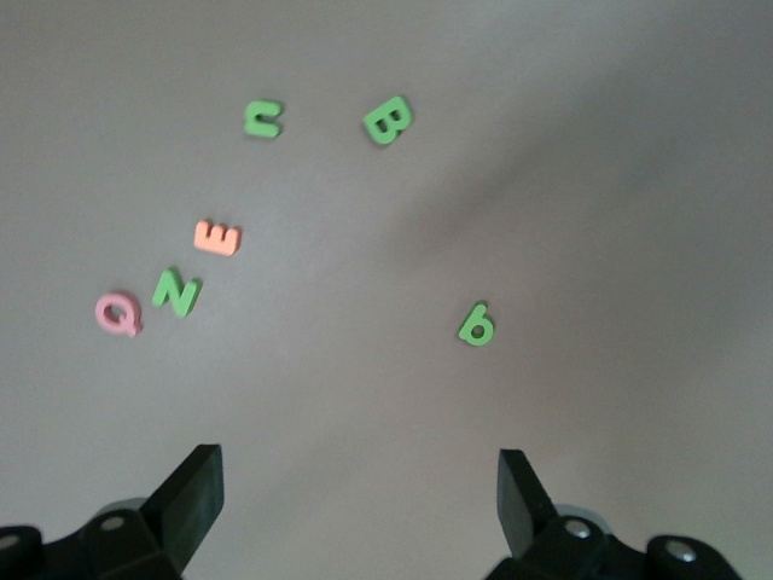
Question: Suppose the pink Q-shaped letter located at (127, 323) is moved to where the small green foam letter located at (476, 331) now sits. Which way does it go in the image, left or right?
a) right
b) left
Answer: a) right

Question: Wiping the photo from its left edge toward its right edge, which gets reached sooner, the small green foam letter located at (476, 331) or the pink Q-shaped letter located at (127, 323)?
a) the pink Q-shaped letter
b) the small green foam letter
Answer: a) the pink Q-shaped letter

